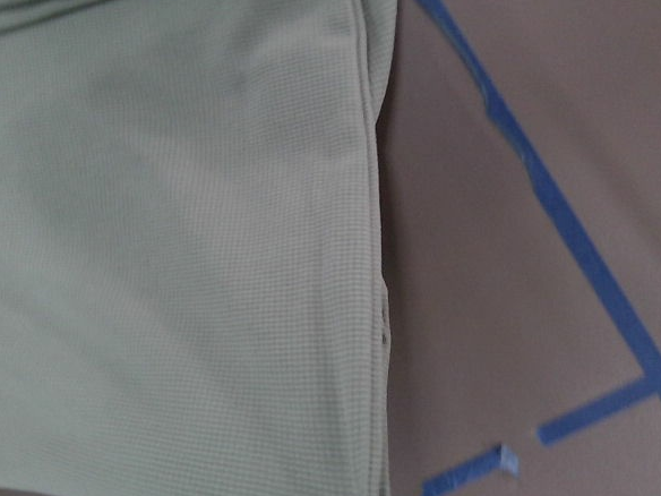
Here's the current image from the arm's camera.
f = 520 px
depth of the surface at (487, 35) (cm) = 23.1
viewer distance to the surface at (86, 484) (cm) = 25.8
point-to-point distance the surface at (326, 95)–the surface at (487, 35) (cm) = 7.5
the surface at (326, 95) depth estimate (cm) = 23.6
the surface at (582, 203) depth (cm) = 22.9
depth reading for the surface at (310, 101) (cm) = 23.8
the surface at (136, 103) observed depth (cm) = 25.3
